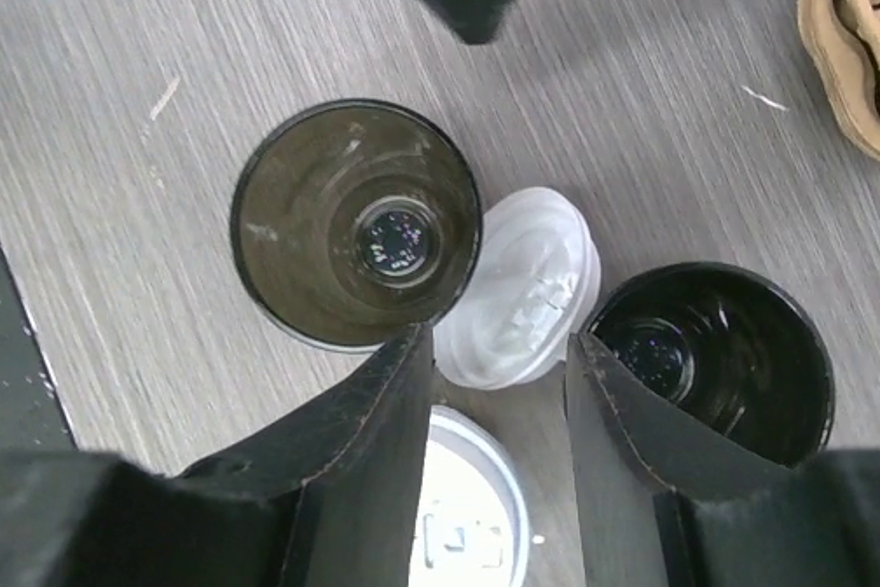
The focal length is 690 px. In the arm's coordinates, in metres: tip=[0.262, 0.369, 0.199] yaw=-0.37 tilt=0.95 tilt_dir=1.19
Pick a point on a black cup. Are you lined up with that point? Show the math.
Black cup: at (709, 334)
Where the gripper would land if it went straight down: (496, 336)
Offset right in the image ~ 0.090 m
Offset up in the image ~ 0.001 m
Image right, in the arm's axes = (cos(yaw), sin(yaw)) = (cos(-0.37), sin(-0.37)) = (0.932, -0.362)
Image up, in the arm's axes = (-sin(yaw), cos(yaw)) = (0.362, 0.932)
Move = offset right * image right + offset up * image up = 0.090 * (0.932, -0.362) + 0.001 * (0.362, 0.932) = (0.084, -0.032) m
Target = tip + move = (0.262, 0.369) + (0.084, -0.032) = (0.346, 0.337) m
Distance to move = sqrt(0.084**2 + (-0.032)**2) = 0.090 m
Lined up (within 0.02 m)? 0.090 >= 0.02, so no
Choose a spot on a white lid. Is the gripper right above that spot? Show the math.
White lid: at (468, 558)
Where the gripper would land if it went straight down: (496, 336)
Offset right in the image ~ -0.009 m
Offset up in the image ~ -0.072 m
Image right, in the arm's axes = (cos(yaw), sin(yaw)) = (cos(-0.37), sin(-0.37)) = (0.932, -0.362)
Image up, in the arm's axes = (-sin(yaw), cos(yaw)) = (0.362, 0.932)
Move = offset right * image right + offset up * image up = -0.009 * (0.932, -0.362) + (-0.072) * (0.362, 0.932) = (-0.034, -0.064) m
Target = tip + move = (0.262, 0.369) + (-0.034, -0.064) = (0.228, 0.305) m
Distance to move = sqrt((-0.034)**2 + (-0.064)**2) = 0.072 m
Lined up (within 0.02 m)? 0.072 >= 0.02, so no
